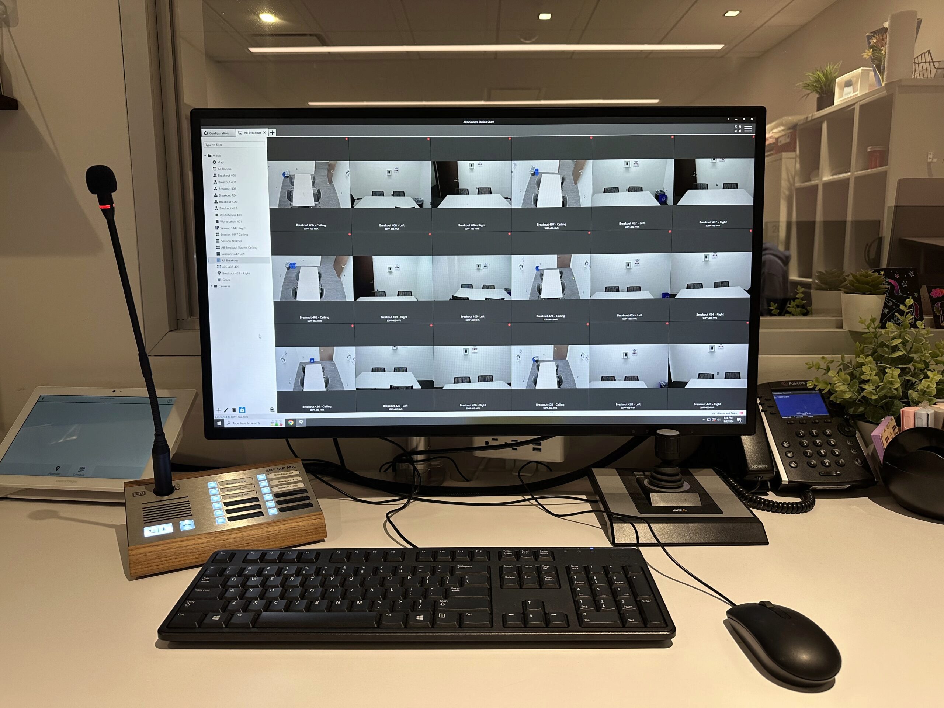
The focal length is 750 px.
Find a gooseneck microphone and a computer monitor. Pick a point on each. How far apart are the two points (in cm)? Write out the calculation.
Gooseneck microphone: at (108, 207), depth ≈ 78.2 cm
Computer monitor: at (479, 273), depth ≈ 85.5 cm
Offset across the image ≈ 39.3 cm
Depth offset = 85.5 - 78.2 = 7.3 cm
Distance = √(offset across the image² + depth offset²) = √(39.3² + 7.3²) = 40.0 cm
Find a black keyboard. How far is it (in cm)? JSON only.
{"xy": [422, 597], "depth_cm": 65.7}
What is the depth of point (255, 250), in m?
0.85
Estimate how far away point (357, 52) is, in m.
1.07
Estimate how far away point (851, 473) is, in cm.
90.8
